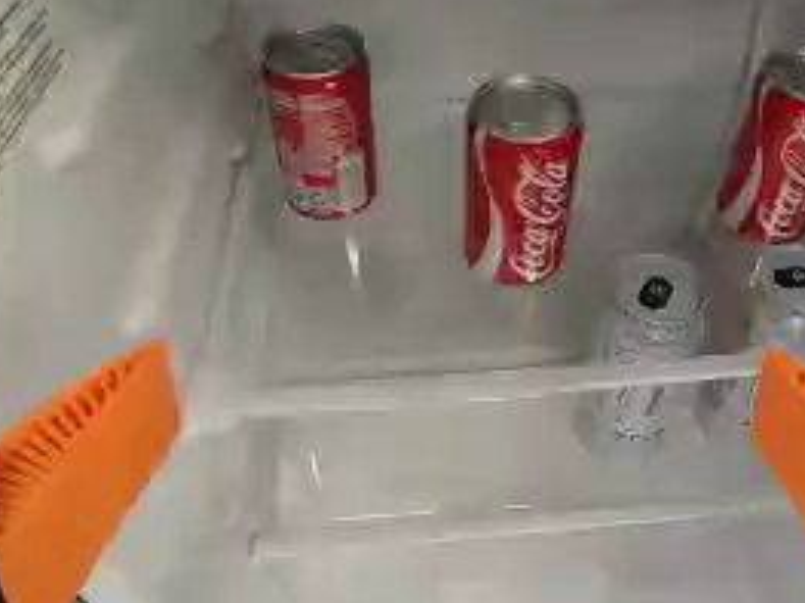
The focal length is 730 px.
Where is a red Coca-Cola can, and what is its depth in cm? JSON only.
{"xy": [521, 123], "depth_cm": 34.5}
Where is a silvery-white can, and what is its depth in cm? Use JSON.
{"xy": [659, 322], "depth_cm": 41.1}
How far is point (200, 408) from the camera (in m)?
0.336
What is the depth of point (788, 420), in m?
0.166
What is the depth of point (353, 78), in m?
0.387
